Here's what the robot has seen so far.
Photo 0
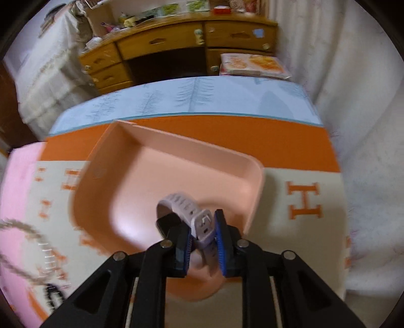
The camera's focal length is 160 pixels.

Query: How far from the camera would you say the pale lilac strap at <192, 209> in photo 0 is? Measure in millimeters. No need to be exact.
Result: 101
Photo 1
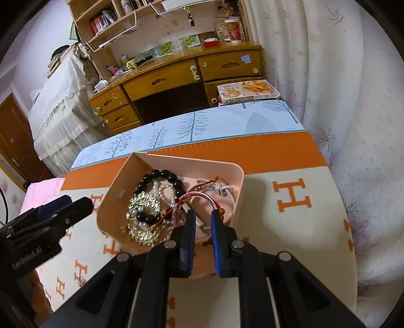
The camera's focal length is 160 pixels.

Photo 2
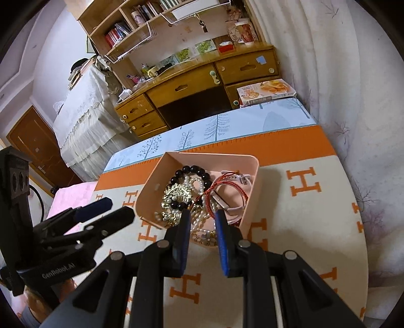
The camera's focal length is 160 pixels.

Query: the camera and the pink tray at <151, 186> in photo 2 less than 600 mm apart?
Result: Yes.
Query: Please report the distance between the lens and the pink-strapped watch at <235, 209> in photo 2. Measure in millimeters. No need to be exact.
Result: 189
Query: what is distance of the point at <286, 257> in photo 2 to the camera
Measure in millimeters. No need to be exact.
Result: 64
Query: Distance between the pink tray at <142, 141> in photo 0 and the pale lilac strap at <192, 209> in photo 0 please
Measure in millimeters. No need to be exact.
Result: 126
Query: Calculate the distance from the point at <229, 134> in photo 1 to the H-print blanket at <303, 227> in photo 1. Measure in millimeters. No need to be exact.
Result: 196
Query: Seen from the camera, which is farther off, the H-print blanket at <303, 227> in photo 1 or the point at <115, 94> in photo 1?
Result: point at <115, 94> in photo 1
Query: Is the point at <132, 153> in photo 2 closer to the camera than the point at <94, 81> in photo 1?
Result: Yes.
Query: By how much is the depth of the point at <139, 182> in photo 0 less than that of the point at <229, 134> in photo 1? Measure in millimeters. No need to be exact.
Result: 96
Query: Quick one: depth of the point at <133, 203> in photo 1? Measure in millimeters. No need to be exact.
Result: 197
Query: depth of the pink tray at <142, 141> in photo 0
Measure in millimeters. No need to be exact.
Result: 183
